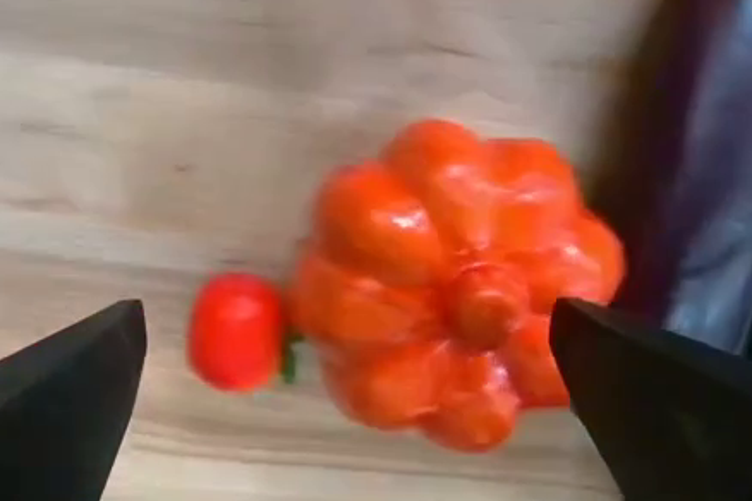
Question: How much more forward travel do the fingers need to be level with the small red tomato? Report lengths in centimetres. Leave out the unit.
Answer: 4.7

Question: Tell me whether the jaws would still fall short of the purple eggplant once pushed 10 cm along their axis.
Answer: No.

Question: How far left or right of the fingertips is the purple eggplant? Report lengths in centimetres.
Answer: right by 10.2

